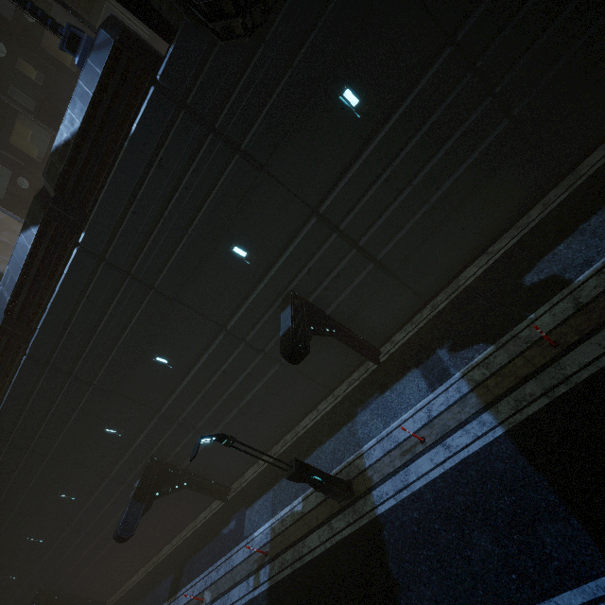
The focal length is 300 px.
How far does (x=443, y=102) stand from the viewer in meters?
9.16

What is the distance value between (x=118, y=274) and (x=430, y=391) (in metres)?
11.7

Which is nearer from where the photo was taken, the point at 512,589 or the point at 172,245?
the point at 512,589

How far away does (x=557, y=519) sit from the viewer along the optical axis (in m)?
5.91

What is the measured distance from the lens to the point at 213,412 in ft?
48.0

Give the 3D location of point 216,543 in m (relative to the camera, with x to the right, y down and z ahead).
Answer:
(-4.43, 12.31, 15.48)

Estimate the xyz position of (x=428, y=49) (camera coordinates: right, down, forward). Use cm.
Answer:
(360, -722, 863)

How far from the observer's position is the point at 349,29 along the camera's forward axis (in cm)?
819

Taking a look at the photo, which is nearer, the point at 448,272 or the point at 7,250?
the point at 448,272

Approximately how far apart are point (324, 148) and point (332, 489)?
11.0 m

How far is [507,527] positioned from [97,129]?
15.1 metres

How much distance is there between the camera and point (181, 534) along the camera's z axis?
63.3 ft

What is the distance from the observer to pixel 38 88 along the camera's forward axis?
645 inches

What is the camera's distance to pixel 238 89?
28.6 ft

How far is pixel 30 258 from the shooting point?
11258mm

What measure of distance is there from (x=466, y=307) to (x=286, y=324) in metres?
6.39

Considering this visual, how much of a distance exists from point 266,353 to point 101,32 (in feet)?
38.4

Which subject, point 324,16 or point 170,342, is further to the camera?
point 170,342

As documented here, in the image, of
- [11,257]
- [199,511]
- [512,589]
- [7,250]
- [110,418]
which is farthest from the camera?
[7,250]

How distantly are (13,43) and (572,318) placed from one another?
26.7 m

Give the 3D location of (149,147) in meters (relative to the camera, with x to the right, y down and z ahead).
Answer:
(-4.69, -4.75, 9.29)

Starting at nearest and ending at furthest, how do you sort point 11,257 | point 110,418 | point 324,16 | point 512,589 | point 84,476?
point 512,589, point 324,16, point 11,257, point 110,418, point 84,476

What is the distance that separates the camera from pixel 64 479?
55.2ft
